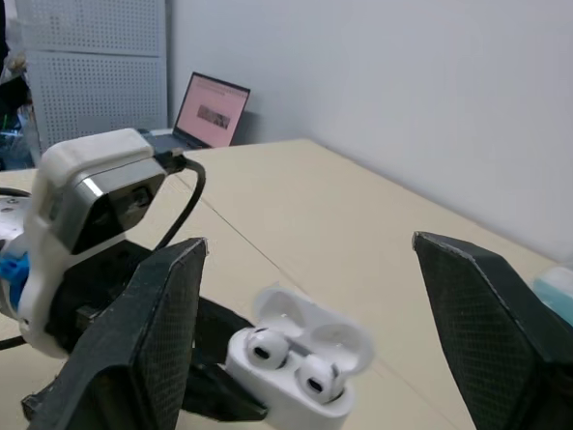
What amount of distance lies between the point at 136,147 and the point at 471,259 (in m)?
0.13

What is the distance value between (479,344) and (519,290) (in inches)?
0.50

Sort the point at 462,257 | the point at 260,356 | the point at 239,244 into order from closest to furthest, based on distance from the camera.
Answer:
the point at 462,257
the point at 260,356
the point at 239,244

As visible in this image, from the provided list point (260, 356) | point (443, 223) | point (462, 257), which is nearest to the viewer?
point (462, 257)

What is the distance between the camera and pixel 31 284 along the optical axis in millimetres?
157

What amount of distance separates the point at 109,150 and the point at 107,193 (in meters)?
0.02

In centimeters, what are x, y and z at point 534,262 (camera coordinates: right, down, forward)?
(37.6, 7.2, 57.3)

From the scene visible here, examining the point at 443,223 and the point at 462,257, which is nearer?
the point at 462,257

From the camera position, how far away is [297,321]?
15.2cm

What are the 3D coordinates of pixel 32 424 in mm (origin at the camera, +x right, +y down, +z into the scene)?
(-36, 29, 52)

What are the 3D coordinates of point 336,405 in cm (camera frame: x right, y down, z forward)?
(1.8, 6.8, 13.5)

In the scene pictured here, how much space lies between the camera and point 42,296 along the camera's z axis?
0.16 m

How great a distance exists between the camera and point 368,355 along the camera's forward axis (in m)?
0.14

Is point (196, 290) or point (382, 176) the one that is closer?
point (196, 290)

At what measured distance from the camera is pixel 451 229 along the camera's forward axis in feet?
2.06

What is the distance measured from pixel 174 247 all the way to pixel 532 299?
7.9 centimetres

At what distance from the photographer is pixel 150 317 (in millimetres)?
65

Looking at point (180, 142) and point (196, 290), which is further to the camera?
point (180, 142)

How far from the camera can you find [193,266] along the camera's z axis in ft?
0.32

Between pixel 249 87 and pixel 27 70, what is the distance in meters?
0.76

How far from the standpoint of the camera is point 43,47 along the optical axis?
47.76 inches

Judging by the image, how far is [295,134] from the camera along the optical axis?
1007mm

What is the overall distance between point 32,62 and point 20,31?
0.304 ft
